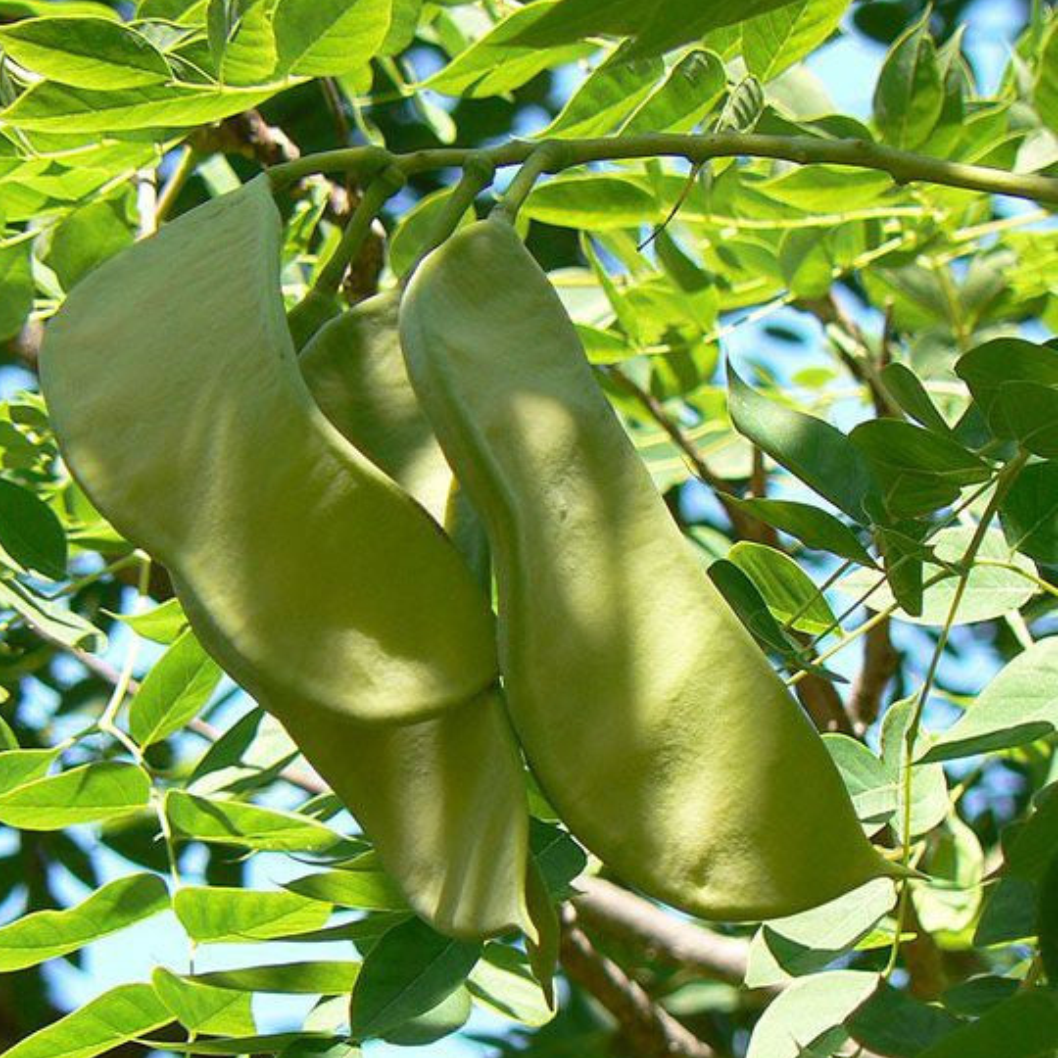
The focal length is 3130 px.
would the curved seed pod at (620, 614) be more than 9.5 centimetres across no
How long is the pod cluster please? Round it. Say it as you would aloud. eighteen centimetres
